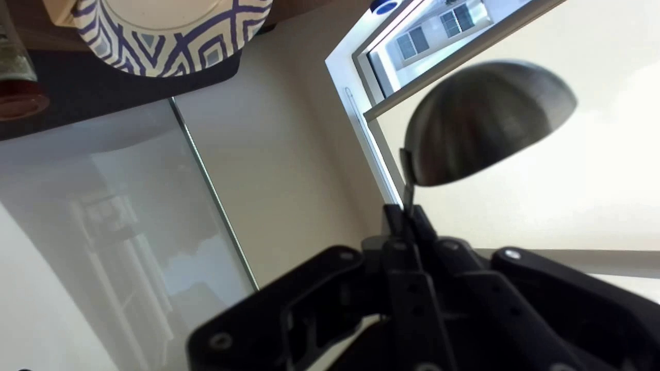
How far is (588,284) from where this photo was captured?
4.13 inches

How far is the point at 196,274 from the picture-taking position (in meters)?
1.599

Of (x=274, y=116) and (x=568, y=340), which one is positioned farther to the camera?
(x=274, y=116)

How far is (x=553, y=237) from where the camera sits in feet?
3.478

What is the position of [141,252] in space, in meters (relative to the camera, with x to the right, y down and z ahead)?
(-0.764, 0.264, 1.511)

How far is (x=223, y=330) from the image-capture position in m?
0.087

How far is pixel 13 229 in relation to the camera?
1329 millimetres

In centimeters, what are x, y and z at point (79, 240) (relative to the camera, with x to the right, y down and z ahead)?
(-95.0, 20.4, 141.9)

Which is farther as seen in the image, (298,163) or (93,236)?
(298,163)

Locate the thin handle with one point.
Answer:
[409, 193]

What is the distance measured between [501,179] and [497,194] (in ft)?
0.194

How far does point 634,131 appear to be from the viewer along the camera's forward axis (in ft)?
2.516

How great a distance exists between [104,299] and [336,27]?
1343 millimetres

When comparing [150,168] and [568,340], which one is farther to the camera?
[150,168]

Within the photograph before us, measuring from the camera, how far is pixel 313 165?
1795 mm

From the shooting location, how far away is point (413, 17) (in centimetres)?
134.2

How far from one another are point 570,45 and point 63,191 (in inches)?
64.71

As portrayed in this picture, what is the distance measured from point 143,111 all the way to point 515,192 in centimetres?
140.5
